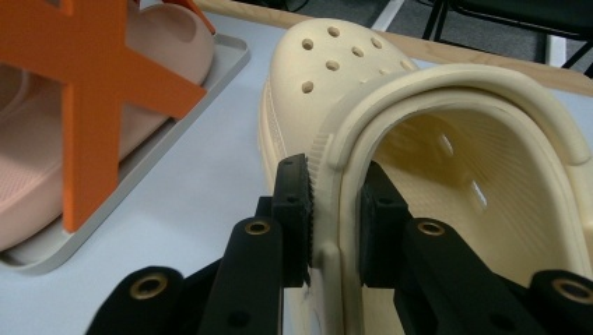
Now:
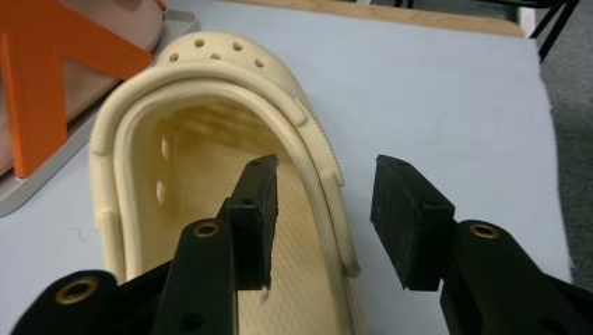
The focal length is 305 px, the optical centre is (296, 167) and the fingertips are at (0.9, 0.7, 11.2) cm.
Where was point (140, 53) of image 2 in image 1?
[193, 89]
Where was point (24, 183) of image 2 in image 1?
[72, 237]
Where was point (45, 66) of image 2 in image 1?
[105, 113]
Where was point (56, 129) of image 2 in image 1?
[108, 176]
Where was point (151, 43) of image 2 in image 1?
[202, 76]
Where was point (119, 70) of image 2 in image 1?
[171, 108]
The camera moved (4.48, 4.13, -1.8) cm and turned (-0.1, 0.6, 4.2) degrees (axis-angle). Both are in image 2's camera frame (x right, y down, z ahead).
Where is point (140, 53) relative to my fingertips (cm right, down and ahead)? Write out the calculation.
In image 1: (193, 89)
Lens distortion: small
Corrected for the turn = (193, 89) rotated by (0.1, -0.6, -4.2) degrees = (184, 96)
Shift in x = 184 - 140 = 44 px
Pixels from centre = 184 - 296 = -112 px
Depth = (focal length · move right - pixels from centre · move ahead) / shift = (305 · 4.48 - (-112) · (-1.8)) / 44 = (1366.4 - 201.6) / 44 = 1164.8 / 44 = 26.5 cm
Right of the camera = (x - centre x) · depth / focal length = (140 - 296) · 26.5 / 305 = -13.6 cm
Down from the camera = (y - centre y) · depth / focal length = (53 - 167) · 26.5 / 305 = -9.9 cm
Offset = (right, down, depth) - fingertips = (-13.6, -9.9, 26.5) - (0.9, 0.7, 11.2) = (-14.5, -10.6, 15.3) cm
Would the fingertips close on that exact spot? no
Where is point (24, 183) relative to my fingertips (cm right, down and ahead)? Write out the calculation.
In image 1: (72, 237)
Lens distortion: small
Corrected for the turn = (72, 237) rotated by (0.1, -0.6, -4.2) degrees = (73, 253)
Shift in y = 253 - 183 = 70 px
Pixels from centre = 253 - 167 = 86 px
Depth = (focal length · move down - pixels from centre · move ahead) / shift = (305 · 4.13 - 86 · (-1.8)) / 70 = (1259.65 - (-154.8)) / 70 = 1414.45 / 70 = 20.2 cm
Right of the camera ≈ -18.2 cm
Down from the camera ≈ 1.1 cm
Offset = (right, down, depth) - fingertips = (-18.2, 1.1, 20.2) - (0.9, 0.7, 11.2) = (-19.1, 0.4, 9.0) cm
Would the fingertips close on that exact spot? no
